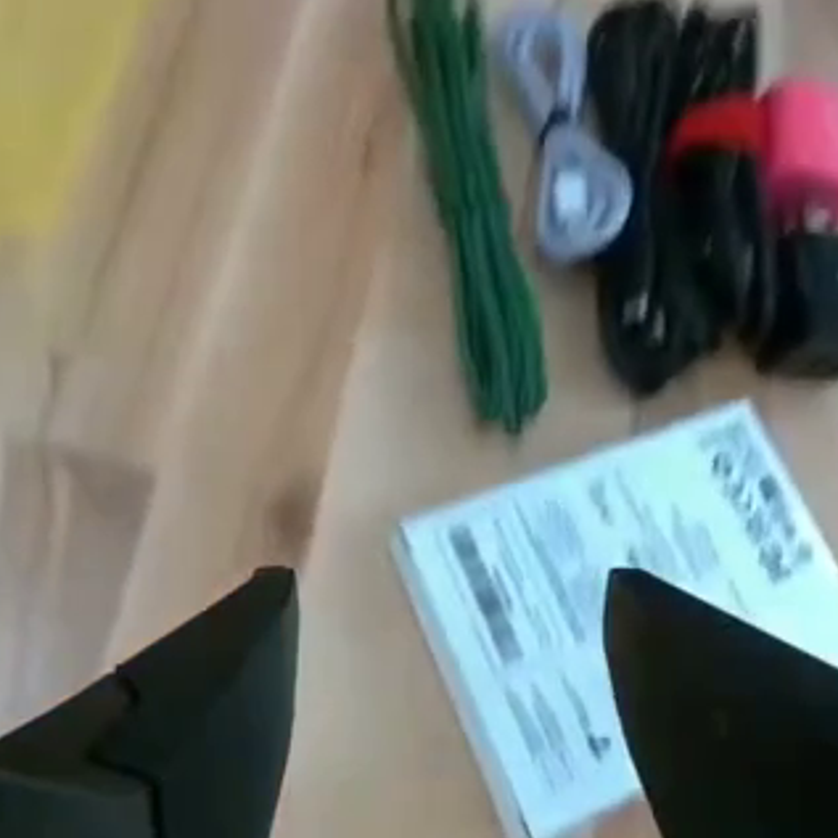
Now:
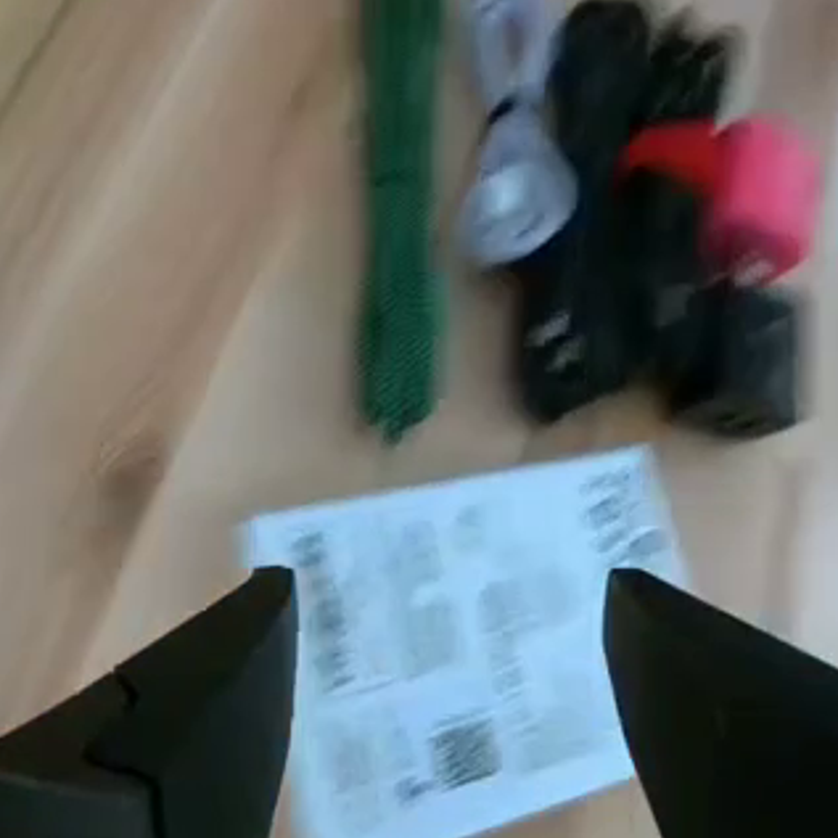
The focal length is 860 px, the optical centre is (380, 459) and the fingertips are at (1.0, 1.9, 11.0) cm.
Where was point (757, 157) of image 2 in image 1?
[800, 112]
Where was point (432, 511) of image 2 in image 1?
[562, 491]
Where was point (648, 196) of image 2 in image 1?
[702, 171]
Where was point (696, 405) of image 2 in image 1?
[787, 353]
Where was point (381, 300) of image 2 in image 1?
[479, 311]
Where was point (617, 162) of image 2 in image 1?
[665, 146]
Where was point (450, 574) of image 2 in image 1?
[591, 546]
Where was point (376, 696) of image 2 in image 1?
[549, 664]
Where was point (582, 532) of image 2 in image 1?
[706, 487]
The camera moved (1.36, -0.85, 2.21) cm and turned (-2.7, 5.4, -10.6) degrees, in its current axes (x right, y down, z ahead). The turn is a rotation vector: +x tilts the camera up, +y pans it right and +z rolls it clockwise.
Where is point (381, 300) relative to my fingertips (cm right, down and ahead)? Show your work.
In image 1: (479, 311)
Lens distortion: small
Without the rotation = (479, 311) rotated by (2.7, -5.4, 10.6) degrees = (428, 284)
Parallax in x = 428 - 381 = 47 px
Pixels from centre = 428 - 380 = 48 px
Depth = (focal length * move right - pixels from centre * move ahead) / parallax = (860 * 1.36 - 48 * 2.21) / 47 = (1169.6 - 106.08) / 47 = 1063.52 / 47 = 22.6 cm
Right of the camera = (x - centre x) * depth / focal length = (381 - 380) * 22.6 / 860 = 0.0 cm
Down from the camera = (y - centre y) * depth / focal length = (300 - 459) * 22.6 / 860 = -4.2 cm
From the fingertips = (right, down, depth) - fingertips = (0.0, -4.2, 22.6) - (1.0, 1.9, 11.0) = (-1.0, -6.1, 11.6) cm
If I closed now, would that point be between the fingertips? no
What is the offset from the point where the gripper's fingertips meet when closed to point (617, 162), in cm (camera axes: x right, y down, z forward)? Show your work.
In image 1: (665, 146)
Lens distortion: small, but the parallax is too slight for a reliable depth
Depth: about 26.1 cm
Right of the camera = (x - centre x) * depth / focal length = (617 - 380) * 26.1 / 860 = 7.2 cm
Down from the camera = (y - centre y) * depth / focal length = (162 - 459) * 26.1 / 860 = -9.0 cm
From the fingertips = (right, down, depth) - fingertips = (7.2, -9.0, 26.1) - (1.0, 1.9, 11.0) = (6.2, -10.9, 15.1) cm
If I closed now, would that point be between the fingertips? no
